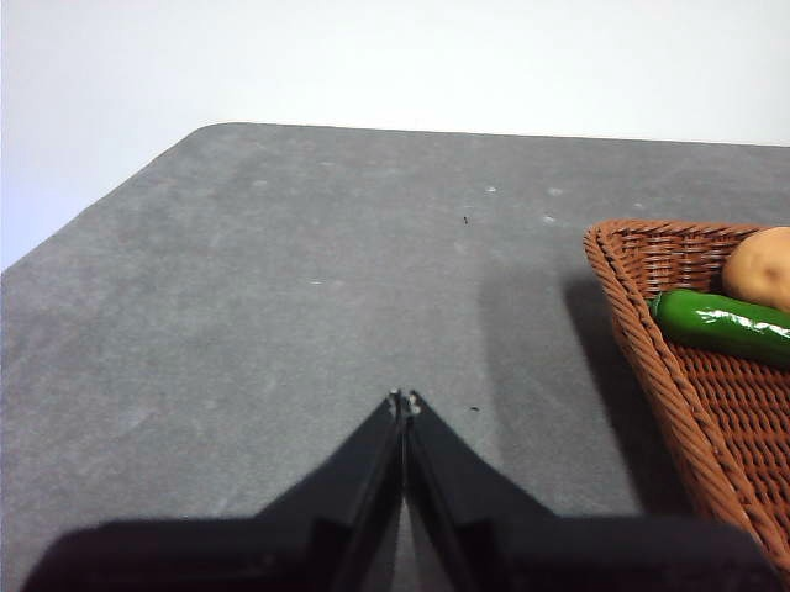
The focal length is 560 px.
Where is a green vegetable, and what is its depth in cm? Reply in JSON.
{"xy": [709, 321], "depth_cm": 32.4}
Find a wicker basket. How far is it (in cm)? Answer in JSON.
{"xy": [720, 406], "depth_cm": 29.6}
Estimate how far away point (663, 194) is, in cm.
57.5
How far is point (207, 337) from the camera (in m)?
0.350
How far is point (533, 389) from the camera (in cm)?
31.8
